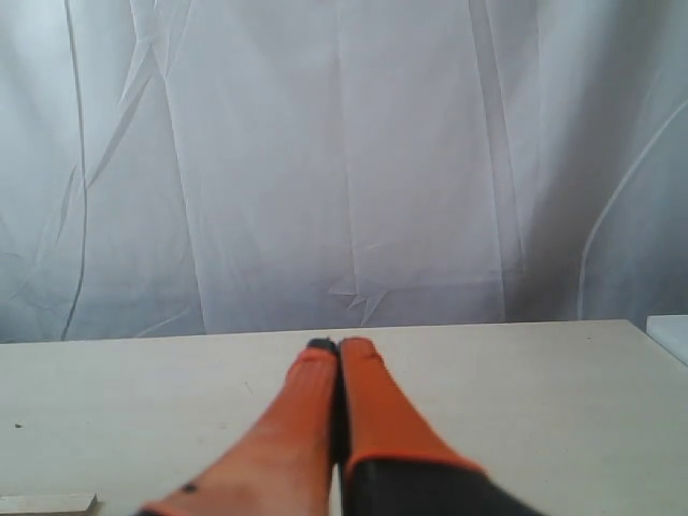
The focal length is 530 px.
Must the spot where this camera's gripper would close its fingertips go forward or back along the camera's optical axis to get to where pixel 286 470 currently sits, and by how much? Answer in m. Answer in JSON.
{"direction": "back", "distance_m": 0.052}

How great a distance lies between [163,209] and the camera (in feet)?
2.68

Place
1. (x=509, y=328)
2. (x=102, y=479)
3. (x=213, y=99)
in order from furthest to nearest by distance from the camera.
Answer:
(x=213, y=99)
(x=509, y=328)
(x=102, y=479)

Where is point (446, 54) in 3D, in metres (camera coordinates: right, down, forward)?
(0.142, -0.247, 0.725)

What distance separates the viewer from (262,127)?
769mm

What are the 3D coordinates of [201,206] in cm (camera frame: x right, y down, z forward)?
(-21.6, -4.3, 81.1)

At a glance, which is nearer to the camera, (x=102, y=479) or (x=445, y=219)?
(x=102, y=479)

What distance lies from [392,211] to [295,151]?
0.17m

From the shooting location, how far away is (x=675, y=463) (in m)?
0.44

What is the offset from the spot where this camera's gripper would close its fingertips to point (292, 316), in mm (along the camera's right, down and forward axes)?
(-80, 99, 732)

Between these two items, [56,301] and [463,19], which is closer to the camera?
[463,19]

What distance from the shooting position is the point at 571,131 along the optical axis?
744 mm

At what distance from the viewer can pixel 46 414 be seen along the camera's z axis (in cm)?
56.5

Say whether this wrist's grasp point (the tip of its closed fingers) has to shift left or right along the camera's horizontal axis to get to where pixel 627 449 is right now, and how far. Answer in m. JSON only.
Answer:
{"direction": "right", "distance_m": 0.247}

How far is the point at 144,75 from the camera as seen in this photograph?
76.0 centimetres

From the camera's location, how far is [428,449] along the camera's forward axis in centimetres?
7.4

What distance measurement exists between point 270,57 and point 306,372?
0.70m

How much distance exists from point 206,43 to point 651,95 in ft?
2.01

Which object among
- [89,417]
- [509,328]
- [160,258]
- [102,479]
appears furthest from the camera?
[160,258]

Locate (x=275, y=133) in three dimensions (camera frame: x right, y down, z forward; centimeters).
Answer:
(-9.7, -14.8, 77.0)

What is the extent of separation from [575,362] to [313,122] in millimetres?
463

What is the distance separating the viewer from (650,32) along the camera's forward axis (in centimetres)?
70.1

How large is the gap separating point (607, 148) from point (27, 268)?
0.91 metres

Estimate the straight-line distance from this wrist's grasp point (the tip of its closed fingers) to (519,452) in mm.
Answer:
412

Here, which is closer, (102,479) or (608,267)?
(102,479)

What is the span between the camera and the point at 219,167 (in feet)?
2.60

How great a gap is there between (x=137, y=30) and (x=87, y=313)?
456 mm
